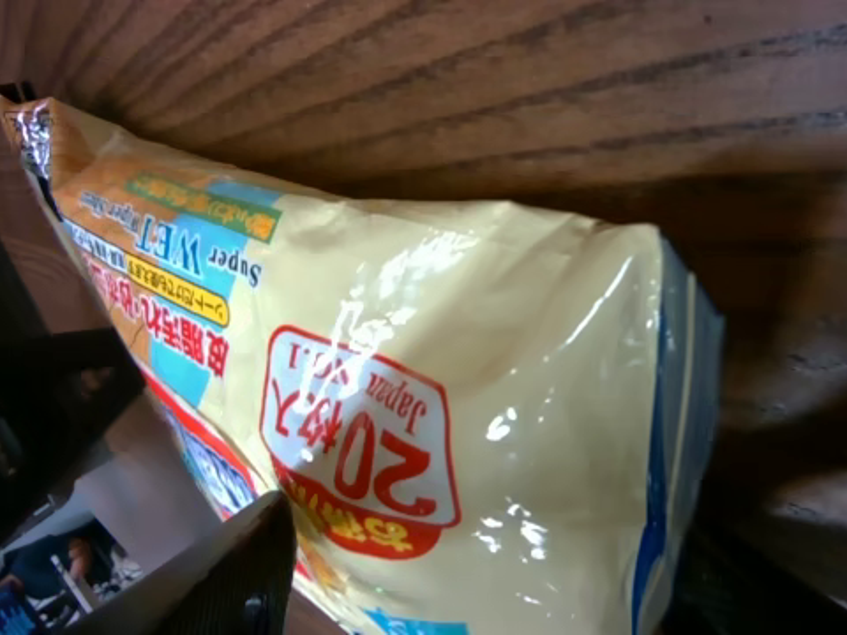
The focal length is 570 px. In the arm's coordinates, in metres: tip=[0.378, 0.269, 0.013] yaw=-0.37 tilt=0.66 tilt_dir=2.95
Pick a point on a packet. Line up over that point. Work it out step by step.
Packet: at (427, 362)
Going straight down, the gripper lands at: (469, 525)
Gap right in the picture ≈ -0.004 m
Gap up in the picture ≈ 0.034 m
Picture right, in the arm's axes = (cos(yaw), sin(yaw)) = (cos(-0.37), sin(-0.37)) = (0.932, -0.362)
Picture up, in the arm's axes = (-sin(yaw), cos(yaw)) = (0.362, 0.932)
Move = gap right × picture right + gap up × picture up = -0.004 × (0.932, -0.362) + 0.034 × (0.362, 0.932) = (0.009, 0.033) m
Target = tip + move = (0.378, 0.269) + (0.009, 0.033) = (0.387, 0.302) m
Length of the move = √(0.009² + 0.033²) = 0.034 m
Lined up before the move (within 0.02 m)? 0.034 ≥ 0.02, so no
